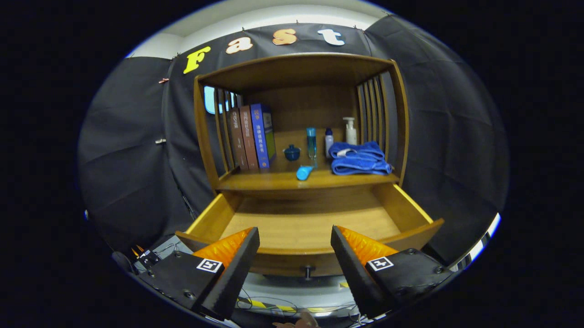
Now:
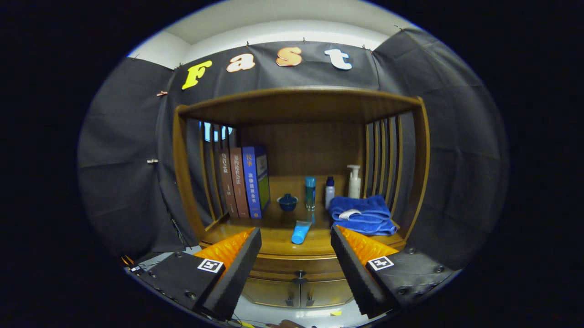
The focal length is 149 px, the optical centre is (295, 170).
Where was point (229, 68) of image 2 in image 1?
[228, 50]
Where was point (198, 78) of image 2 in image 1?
[198, 62]
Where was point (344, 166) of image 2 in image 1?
[340, 119]
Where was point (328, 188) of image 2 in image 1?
[327, 137]
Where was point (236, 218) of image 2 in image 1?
[246, 169]
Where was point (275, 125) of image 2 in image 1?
[276, 90]
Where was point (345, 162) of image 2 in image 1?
[341, 117]
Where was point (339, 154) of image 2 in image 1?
[335, 111]
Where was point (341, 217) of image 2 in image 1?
[339, 154]
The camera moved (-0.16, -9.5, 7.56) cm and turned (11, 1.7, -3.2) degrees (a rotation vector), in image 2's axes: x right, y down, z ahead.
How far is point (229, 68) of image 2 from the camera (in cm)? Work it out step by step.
Match in image 1: (228, 50)
Lens distortion: too large to triangulate
Estimated depth ~ 80.1 cm
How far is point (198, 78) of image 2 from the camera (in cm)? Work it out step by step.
Match in image 1: (198, 62)
Lens distortion: too large to triangulate
Estimated depth ~ 79.1 cm
